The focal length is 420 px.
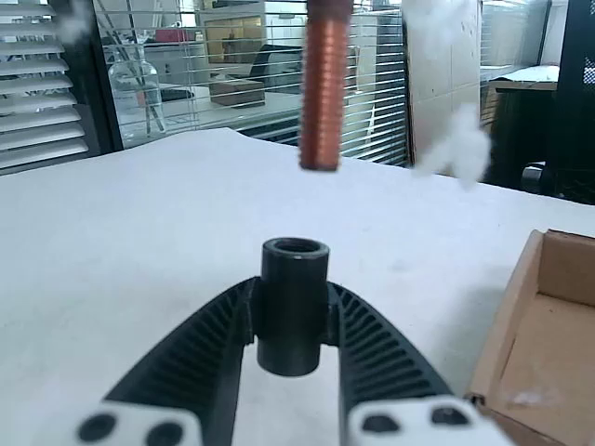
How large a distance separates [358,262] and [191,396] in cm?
22.5

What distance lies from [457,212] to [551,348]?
0.594ft

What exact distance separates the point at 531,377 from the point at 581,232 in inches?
7.42

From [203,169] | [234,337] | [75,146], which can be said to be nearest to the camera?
[234,337]

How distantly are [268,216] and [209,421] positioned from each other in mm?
304

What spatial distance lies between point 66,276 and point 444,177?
371 mm

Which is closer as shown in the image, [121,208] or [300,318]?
[300,318]

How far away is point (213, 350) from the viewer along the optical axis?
0.096 metres

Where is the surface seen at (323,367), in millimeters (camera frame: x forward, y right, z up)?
(208, 9, -71)

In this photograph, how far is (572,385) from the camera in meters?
0.189

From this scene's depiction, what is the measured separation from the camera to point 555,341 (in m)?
0.215

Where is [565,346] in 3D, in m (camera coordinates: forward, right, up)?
(0.212, 0.131, -0.062)

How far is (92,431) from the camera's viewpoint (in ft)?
0.229

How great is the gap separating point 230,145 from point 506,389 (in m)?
0.512

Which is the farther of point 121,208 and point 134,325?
point 121,208

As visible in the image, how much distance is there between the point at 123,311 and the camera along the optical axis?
0.254 metres

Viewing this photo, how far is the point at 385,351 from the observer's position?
96 millimetres

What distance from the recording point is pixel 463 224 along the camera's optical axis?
352mm

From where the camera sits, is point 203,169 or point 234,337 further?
point 203,169

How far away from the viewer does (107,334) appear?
0.774ft

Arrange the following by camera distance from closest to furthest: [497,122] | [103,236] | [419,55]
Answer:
[103,236], [419,55], [497,122]

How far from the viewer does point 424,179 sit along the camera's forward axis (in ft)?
1.495

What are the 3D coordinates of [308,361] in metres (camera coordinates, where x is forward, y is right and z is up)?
(0.122, 0.001, -0.040)
